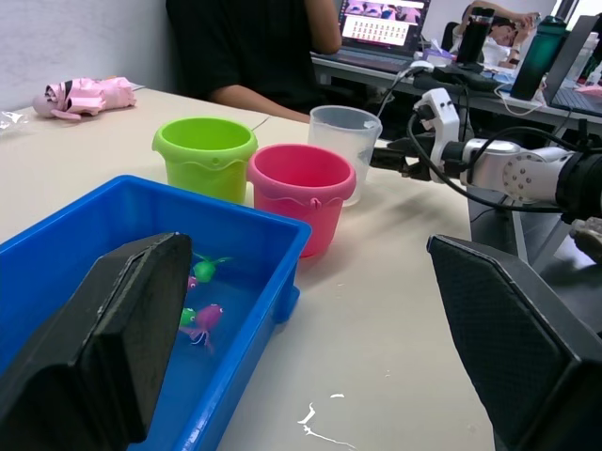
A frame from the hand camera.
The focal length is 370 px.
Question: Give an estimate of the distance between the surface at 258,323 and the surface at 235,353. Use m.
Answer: 0.024 m

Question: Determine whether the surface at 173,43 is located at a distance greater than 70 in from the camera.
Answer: No

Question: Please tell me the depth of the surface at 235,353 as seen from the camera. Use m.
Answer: 0.204 m

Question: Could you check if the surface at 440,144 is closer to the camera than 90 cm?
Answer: Yes

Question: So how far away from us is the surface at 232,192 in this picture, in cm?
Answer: 40.9 cm

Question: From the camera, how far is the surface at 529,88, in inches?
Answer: 41.1 in

